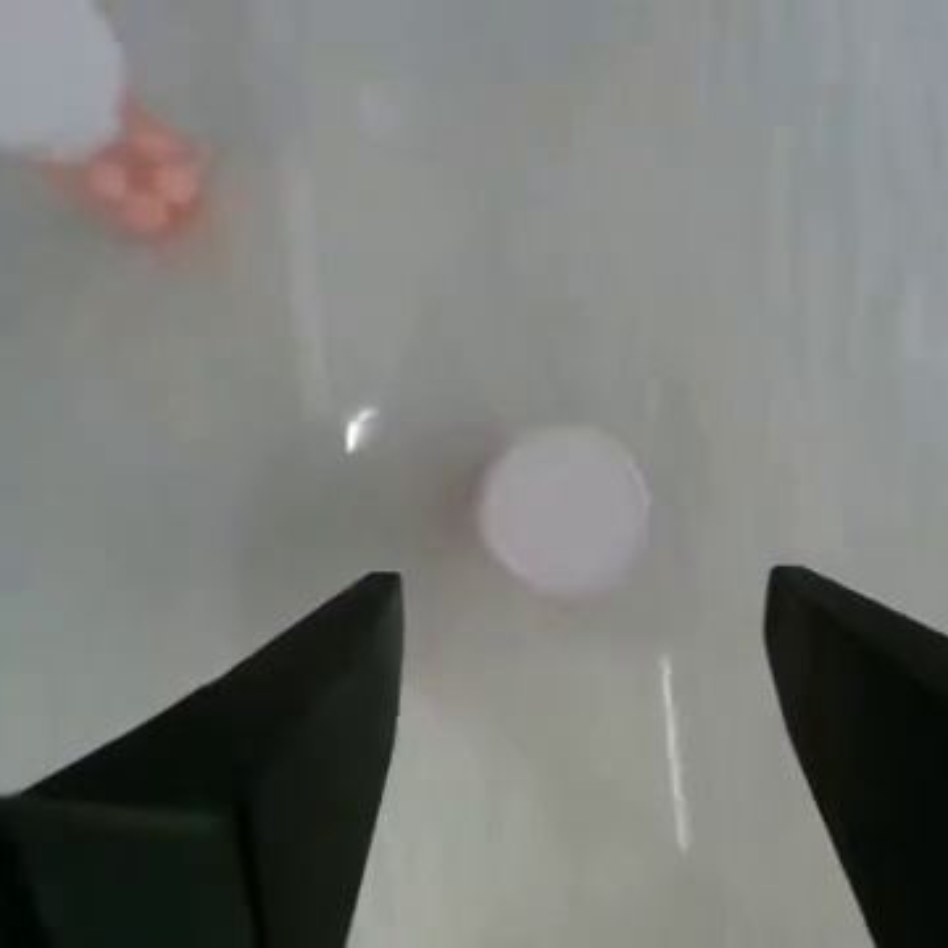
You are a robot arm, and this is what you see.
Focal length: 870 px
You point straight at the small pink bottle after moving 0.085 meters left and 0.069 meters up.
In the gripper frame, the vertical correction needed to align with the white round cap at [554, 462] is 0.010 meters up.
The lateral offset of the white round cap at [554, 462] from the gripper fingertips is 0.006 meters left.
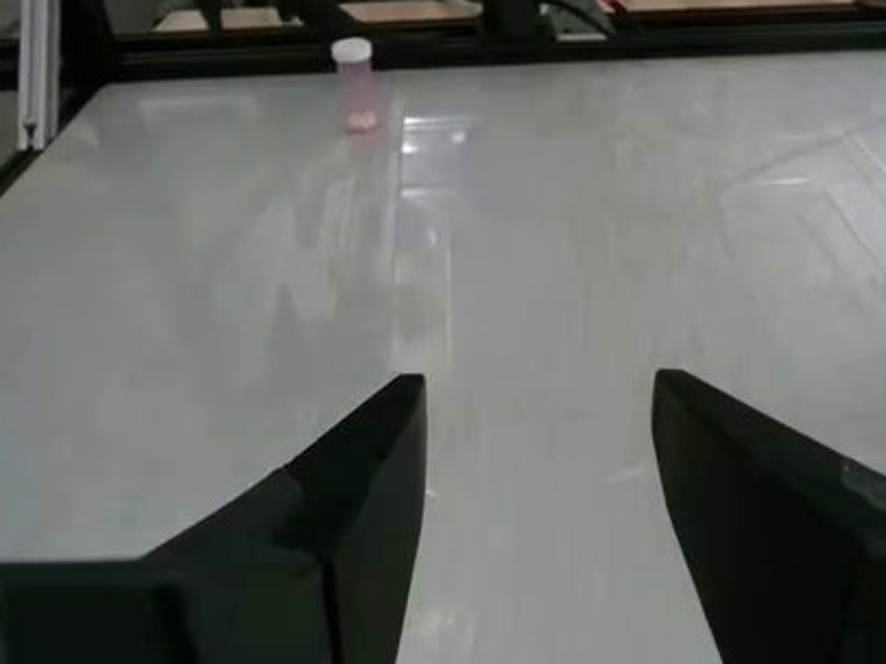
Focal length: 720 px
You point straight at the small pink-filled bottle after moving 0.104 meters left and 0.036 meters up.
